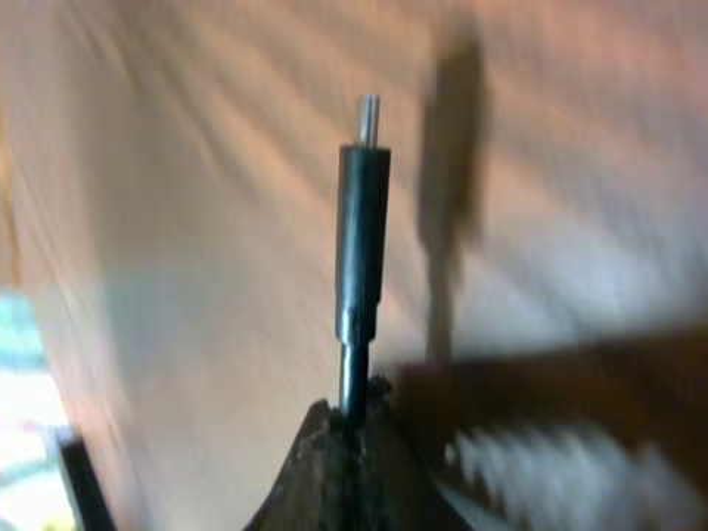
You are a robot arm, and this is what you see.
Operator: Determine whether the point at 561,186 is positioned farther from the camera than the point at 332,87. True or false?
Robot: False.
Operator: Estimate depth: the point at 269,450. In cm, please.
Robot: 13.8 cm.
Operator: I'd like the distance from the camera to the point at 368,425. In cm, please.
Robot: 8.2 cm.
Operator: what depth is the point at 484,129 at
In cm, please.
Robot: 6.8 cm.
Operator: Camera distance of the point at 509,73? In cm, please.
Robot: 6.4 cm.
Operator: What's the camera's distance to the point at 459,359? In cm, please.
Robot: 7.9 cm.
